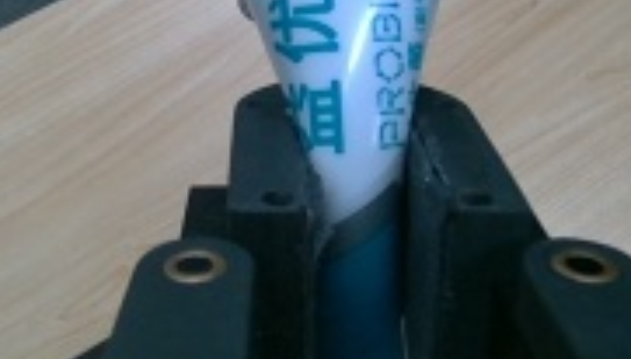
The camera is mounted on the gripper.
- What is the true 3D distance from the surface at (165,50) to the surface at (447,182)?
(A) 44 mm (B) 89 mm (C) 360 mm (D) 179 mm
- C
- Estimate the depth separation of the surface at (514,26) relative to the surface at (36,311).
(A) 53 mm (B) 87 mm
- B
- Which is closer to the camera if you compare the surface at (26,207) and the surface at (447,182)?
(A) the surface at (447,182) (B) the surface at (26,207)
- A
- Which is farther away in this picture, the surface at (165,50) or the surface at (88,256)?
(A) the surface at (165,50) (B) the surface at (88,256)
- A
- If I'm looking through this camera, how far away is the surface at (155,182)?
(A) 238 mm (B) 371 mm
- B
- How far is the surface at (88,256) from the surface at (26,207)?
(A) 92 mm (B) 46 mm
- B
